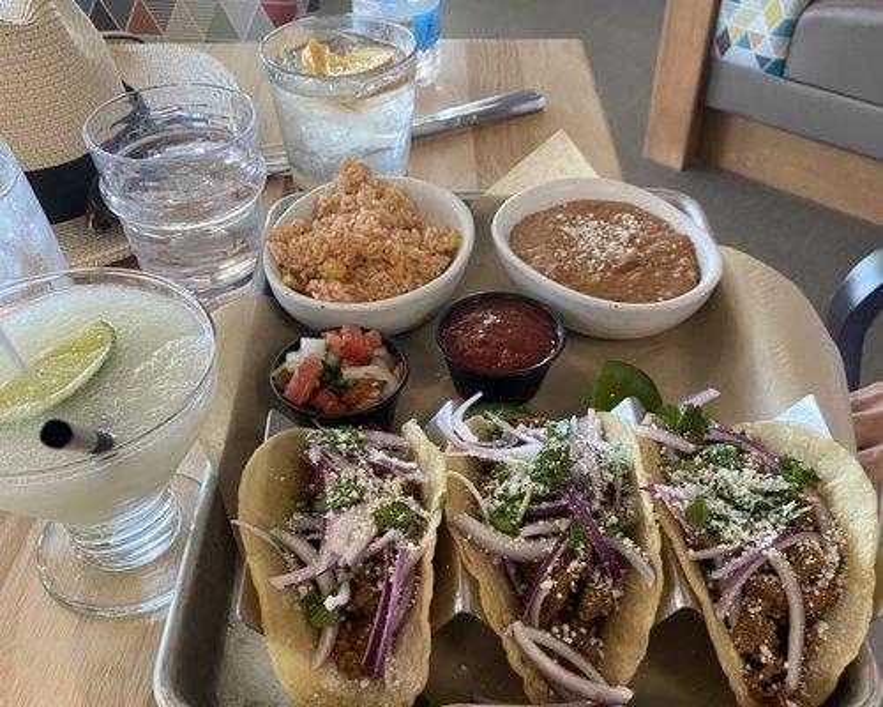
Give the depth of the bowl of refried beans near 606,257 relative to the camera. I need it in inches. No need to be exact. 28 in
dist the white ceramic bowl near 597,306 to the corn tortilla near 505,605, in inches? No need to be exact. 7 in
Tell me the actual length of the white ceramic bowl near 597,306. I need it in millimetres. 121 mm
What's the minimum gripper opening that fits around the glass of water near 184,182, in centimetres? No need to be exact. 8 cm
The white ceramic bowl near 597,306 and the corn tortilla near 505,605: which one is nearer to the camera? The corn tortilla
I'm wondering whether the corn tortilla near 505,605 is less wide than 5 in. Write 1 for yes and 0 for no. 1
